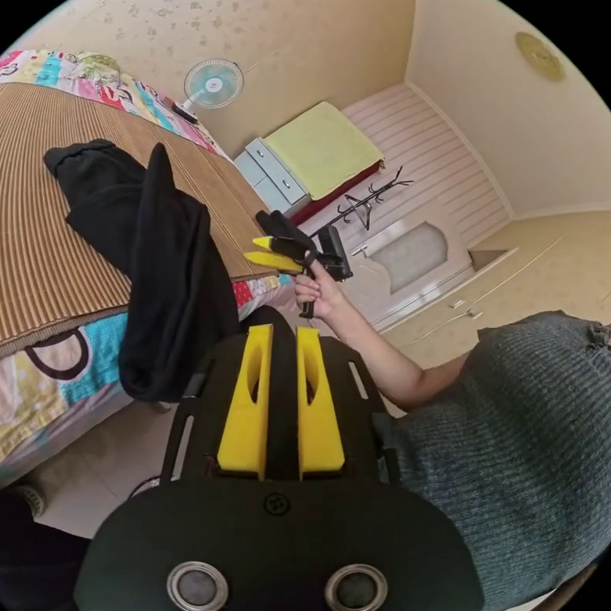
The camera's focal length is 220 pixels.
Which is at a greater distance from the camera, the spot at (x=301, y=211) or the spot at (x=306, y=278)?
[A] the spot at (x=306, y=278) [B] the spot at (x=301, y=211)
B
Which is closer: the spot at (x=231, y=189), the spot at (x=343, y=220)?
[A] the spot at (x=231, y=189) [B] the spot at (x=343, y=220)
A
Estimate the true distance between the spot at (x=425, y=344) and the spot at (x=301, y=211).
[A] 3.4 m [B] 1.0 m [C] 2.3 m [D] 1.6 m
D
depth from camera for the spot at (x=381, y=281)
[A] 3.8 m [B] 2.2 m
B
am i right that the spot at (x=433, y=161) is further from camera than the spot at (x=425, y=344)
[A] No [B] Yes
B
